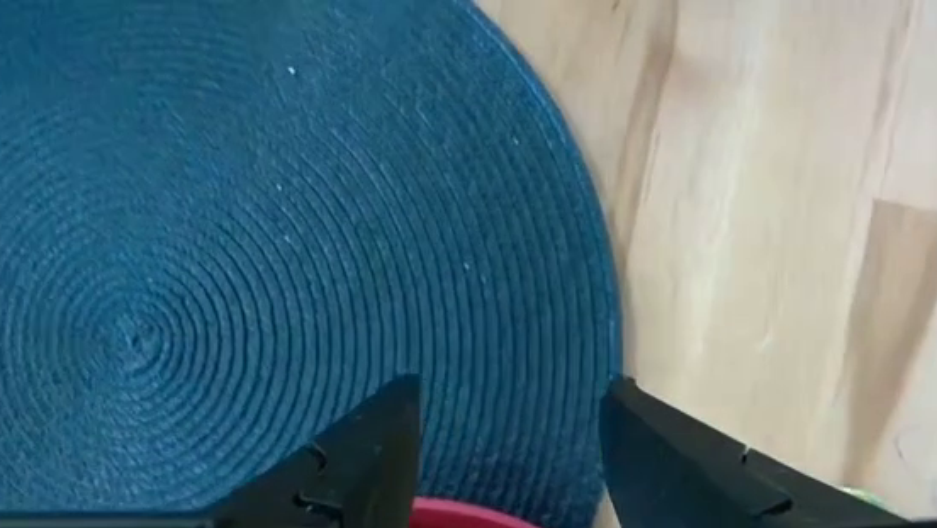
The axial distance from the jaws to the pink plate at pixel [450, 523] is 5 centimeters.
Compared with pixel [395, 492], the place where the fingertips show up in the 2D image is higher.
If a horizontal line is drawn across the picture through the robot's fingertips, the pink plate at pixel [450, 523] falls below it.
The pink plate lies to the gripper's left.
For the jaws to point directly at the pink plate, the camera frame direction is down.
